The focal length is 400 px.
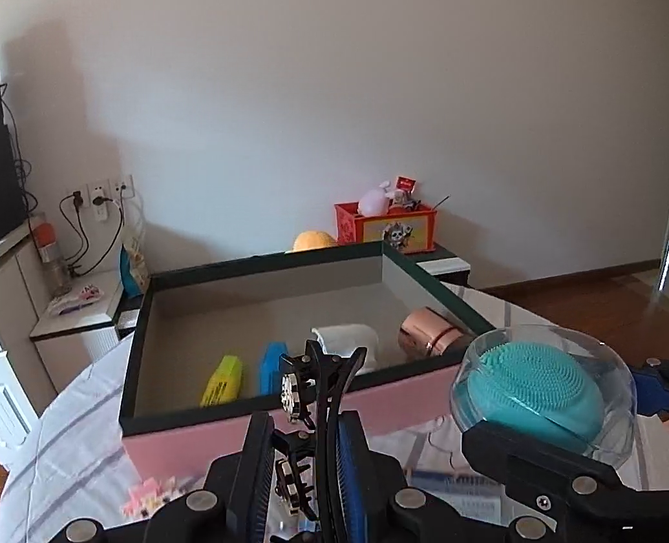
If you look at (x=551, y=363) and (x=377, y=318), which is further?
(x=377, y=318)

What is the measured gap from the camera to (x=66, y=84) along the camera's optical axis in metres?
1.042

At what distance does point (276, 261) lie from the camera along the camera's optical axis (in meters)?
0.446

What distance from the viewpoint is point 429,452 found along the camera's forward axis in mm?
249

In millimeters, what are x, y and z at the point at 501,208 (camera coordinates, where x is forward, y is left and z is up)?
(1776, -799, 314)

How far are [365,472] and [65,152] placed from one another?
1.477 m

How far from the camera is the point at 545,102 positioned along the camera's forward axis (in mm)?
1656

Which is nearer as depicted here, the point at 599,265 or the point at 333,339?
the point at 333,339

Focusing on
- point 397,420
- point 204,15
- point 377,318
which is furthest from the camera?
point 204,15

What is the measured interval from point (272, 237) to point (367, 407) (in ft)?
4.182

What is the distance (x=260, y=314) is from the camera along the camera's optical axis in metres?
0.427

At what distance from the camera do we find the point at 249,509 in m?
0.070

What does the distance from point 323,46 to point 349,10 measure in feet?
0.634

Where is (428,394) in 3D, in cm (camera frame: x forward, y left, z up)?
(26.7, -6.8, -8.5)

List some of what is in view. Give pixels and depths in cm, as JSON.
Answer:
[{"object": "yellow highlighter", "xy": [223, 378], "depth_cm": 30.0}, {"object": "pink block toy", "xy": [152, 494], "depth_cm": 19.2}, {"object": "pink box", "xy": [207, 446], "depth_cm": 22.5}]

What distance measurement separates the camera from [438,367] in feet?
0.863

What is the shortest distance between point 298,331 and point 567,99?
2057mm

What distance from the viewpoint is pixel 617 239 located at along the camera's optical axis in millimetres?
2165
